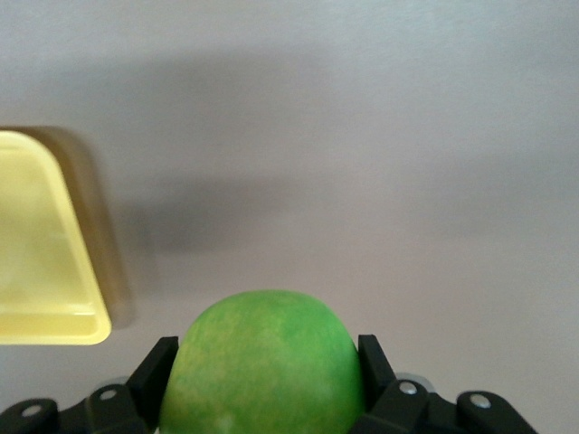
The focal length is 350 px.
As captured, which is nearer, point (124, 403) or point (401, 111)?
point (124, 403)

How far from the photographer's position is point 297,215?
372 mm

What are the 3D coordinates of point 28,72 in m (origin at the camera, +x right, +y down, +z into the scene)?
(-0.235, -0.130, 0.311)

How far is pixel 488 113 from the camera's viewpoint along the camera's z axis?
0.318m

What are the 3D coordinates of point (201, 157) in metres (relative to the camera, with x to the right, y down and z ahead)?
(-0.089, -0.060, 0.345)

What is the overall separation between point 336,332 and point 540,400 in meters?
0.553

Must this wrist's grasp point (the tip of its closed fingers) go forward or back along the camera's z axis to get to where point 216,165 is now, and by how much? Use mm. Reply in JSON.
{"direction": "forward", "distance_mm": 184}

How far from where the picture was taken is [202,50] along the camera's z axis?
0.299 metres

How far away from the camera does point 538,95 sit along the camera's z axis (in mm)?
310

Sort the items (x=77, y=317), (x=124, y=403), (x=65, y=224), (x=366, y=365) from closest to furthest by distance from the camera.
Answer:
(x=124, y=403) → (x=366, y=365) → (x=65, y=224) → (x=77, y=317)

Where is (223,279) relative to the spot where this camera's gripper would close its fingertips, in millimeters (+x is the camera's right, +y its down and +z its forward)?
(-69, 13, 251)

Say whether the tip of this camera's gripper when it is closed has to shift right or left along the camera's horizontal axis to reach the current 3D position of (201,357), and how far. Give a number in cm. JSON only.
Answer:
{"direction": "left", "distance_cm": 1.9}

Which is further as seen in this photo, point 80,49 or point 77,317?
point 77,317

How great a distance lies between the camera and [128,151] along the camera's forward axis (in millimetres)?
343

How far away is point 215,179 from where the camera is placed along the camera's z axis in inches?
13.97

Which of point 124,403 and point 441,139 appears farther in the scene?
point 441,139

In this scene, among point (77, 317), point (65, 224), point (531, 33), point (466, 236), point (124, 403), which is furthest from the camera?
point (77, 317)

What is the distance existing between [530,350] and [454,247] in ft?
0.689

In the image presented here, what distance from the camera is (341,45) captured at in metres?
0.295

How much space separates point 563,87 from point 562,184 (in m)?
0.098

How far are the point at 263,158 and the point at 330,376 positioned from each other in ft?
0.839

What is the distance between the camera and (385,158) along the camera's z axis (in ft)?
1.119

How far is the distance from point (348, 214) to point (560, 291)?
277 mm

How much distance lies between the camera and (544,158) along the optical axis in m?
0.337

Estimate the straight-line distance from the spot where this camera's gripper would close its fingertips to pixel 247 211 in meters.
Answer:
0.221

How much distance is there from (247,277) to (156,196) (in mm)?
136

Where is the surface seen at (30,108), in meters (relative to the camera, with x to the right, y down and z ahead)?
(-0.245, -0.104, 0.325)
